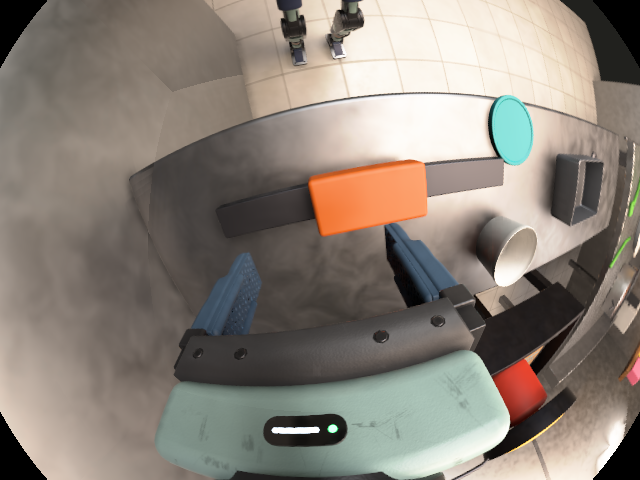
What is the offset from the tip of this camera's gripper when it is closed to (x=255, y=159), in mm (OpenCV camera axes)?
(-74, -104, 81)

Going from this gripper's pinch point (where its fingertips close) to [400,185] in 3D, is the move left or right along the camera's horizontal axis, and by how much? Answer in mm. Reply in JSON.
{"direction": "right", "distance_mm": 79}

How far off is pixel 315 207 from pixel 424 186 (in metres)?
0.113

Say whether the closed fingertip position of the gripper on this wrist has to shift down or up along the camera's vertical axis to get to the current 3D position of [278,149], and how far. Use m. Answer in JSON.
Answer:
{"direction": "up", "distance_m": 0.113}

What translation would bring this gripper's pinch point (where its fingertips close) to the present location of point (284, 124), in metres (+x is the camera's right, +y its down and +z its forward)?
(-0.039, -0.139, 0.064)

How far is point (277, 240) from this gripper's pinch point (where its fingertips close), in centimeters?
13.8

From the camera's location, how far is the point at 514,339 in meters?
0.534

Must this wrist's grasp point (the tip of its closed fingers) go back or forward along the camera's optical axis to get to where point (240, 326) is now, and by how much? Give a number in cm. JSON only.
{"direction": "back", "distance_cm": 4.1}

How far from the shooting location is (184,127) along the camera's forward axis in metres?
0.393

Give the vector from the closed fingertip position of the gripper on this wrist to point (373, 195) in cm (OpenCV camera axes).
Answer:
(5.2, -5.4, 5.1)

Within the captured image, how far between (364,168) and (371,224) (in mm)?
57

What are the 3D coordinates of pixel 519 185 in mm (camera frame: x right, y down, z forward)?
(326, -89, 244)

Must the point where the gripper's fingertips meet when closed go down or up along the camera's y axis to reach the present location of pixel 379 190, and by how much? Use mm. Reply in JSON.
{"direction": "up", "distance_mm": 59}

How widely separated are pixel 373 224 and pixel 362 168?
0.058 metres

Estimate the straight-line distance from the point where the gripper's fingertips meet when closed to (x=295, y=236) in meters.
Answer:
0.129

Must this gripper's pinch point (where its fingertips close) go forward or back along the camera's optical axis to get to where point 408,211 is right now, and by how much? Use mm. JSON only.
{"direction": "forward", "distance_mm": 58}

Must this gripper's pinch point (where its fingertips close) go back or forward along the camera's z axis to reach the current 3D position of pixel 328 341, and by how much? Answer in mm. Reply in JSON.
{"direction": "back", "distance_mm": 94}

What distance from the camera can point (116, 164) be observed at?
0.681 ft

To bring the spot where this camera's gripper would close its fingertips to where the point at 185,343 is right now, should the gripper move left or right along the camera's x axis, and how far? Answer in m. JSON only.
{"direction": "left", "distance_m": 0.058}

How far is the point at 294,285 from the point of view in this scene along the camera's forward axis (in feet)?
1.023
